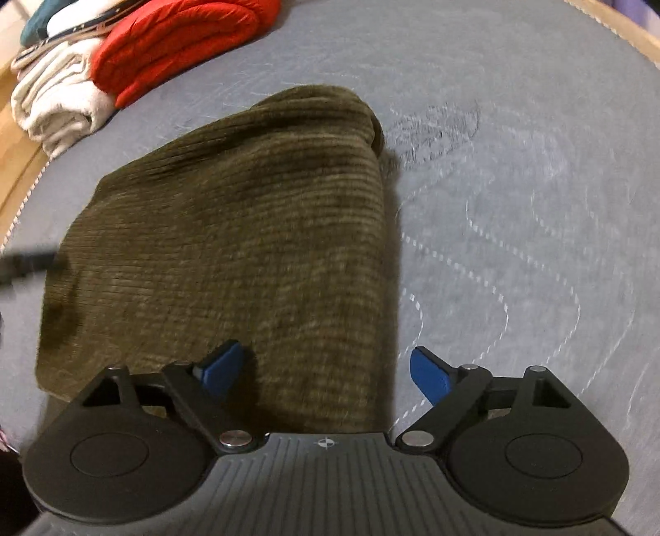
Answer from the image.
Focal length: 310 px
What's farther from the viewpoint: the spot at pixel [499, 442] or the red blanket at [177, 45]? the red blanket at [177, 45]
Camera-to-spot at pixel [222, 107] range in inches? 16.7 in
does the camera sit more than 5.8 in from the spot at pixel [196, 392]
Answer yes or no. no
How far apart are the red blanket at [177, 45] and the spot at pixel [390, 397] in real space, point to point in inches? 35.5 in
Which object has the greater depth, the spot at pixel [390, 397] or the spot at pixel [522, 105]? the spot at pixel [522, 105]
is the camera less than 20 in away from the spot at pixel [504, 246]
Answer yes or no. yes
How far from the camera would you say the spot at pixel [367, 466] is in inches? 2.0 in
